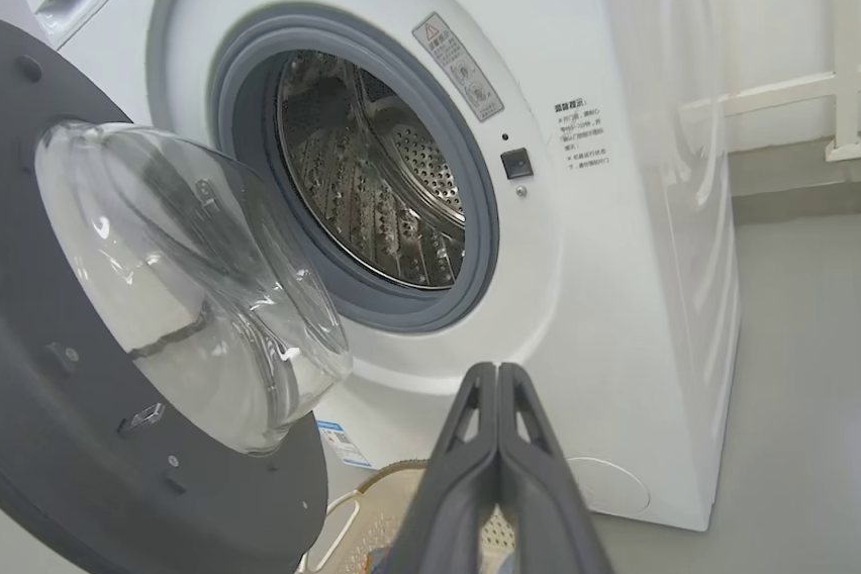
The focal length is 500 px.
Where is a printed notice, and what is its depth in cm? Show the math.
Pixel: (435, 35)
Opposite edges: (424, 21), (494, 113)
Span in the image = √((494 − 424)² + (113 − 21)²) = 116 px
Physical span ≈ 7.8 cm
Distance from the camera = focal length × physical span ÷ span in the image = 500 × 7.8 ÷ 116 = 33.6 cm
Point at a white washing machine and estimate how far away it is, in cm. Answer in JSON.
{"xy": [444, 78], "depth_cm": 36.3}
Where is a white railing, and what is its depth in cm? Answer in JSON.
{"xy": [857, 76], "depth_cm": 86.3}
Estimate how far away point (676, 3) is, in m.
0.398
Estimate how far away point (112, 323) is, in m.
0.249
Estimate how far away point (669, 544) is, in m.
0.550
